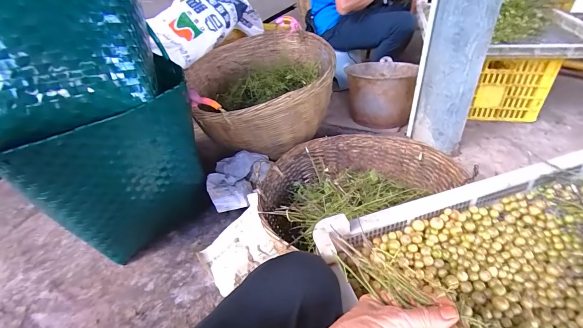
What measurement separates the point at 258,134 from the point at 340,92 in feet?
2.77

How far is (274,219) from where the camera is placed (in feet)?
2.69

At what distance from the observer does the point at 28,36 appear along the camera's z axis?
0.50 metres

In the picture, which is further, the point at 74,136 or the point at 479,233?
the point at 74,136

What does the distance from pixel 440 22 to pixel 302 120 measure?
0.50 m

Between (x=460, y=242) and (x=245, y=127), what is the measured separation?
678mm

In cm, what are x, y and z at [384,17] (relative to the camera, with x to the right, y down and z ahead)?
(39.0, -61.3, 126.8)

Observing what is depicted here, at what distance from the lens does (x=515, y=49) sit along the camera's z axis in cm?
108.0

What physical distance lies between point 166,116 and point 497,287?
0.69 m

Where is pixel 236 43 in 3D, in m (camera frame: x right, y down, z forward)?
(-0.214, -0.465, 1.168)

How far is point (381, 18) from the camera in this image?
1277mm

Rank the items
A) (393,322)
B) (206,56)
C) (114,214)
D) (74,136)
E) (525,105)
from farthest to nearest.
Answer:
(525,105) → (206,56) → (114,214) → (74,136) → (393,322)

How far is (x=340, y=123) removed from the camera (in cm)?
138.4

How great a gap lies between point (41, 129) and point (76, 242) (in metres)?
0.54

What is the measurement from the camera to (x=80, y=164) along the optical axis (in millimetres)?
610

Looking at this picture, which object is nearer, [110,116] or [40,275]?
[110,116]

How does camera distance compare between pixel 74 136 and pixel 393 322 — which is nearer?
pixel 393 322

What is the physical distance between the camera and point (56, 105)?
1.817 ft

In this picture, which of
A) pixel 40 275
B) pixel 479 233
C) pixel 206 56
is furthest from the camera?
pixel 206 56

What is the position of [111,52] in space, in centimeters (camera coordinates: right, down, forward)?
(-34.8, -21.5, 58.5)

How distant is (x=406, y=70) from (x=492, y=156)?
0.53 metres

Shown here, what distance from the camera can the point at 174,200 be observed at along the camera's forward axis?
878 millimetres

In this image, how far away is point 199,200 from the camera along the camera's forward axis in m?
1.02
